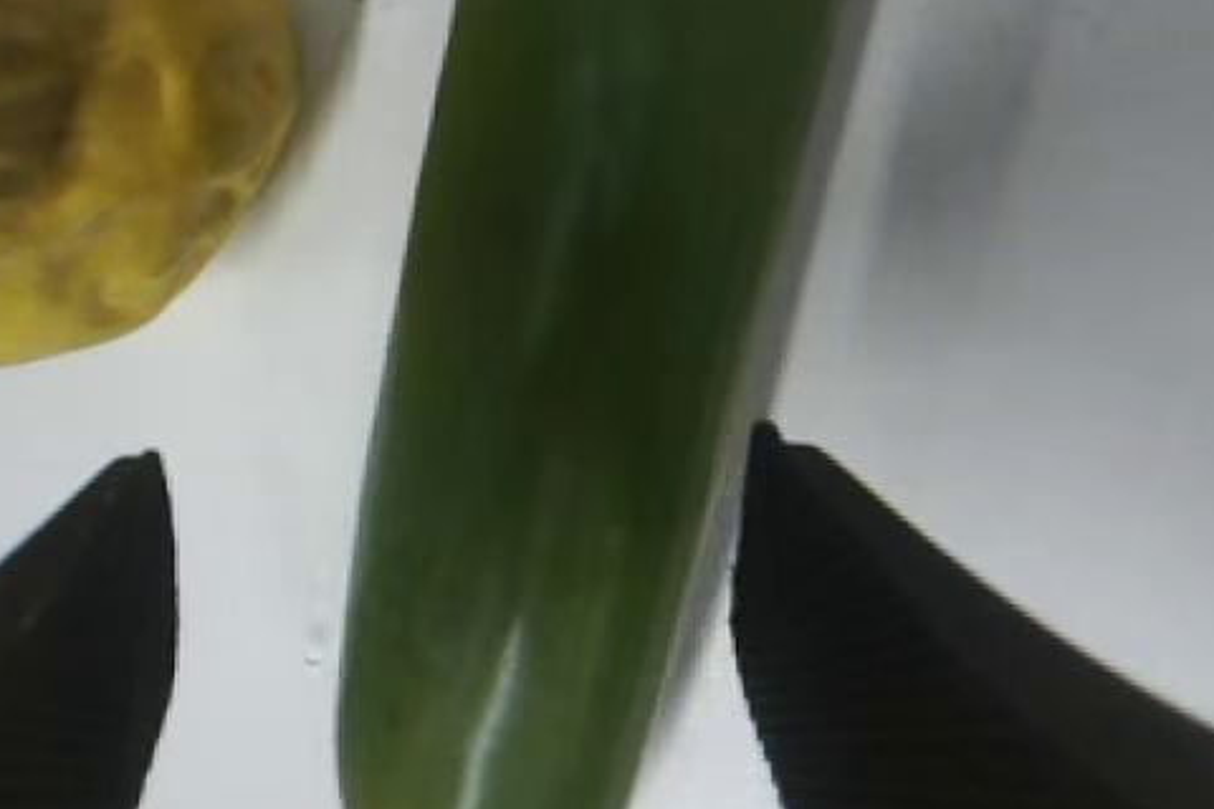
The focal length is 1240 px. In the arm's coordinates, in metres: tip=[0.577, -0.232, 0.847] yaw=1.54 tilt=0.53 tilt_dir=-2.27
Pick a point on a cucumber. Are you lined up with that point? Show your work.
Cucumber: pixel (628, 289)
Going straight down, the gripper lands at: (513, 485)
Gap right in the picture ≈ 0.011 m
Gap up in the picture ≈ 0.022 m
Picture right, in the arm's axes = (cos(yaw), sin(yaw)) = (cos(1.54), sin(1.54)) = (0.031, 1.000)
Picture up, in the arm's axes = (-sin(yaw), cos(yaw)) = (-1.000, 0.031)
Move = gap right * picture right + gap up * picture up = 0.011 * (0.031, 1.000) + 0.022 * (-1.000, 0.031) = (-0.022, 0.012) m
Target = tip + move = (0.577, -0.232) + (-0.022, 0.012) = (0.555, -0.220) m
Distance to move = sqrt((-0.022)^2 + 0.012^2) = 0.025 m
Lined up (within 0.02 m)? 0.025 >= 0.02, so no
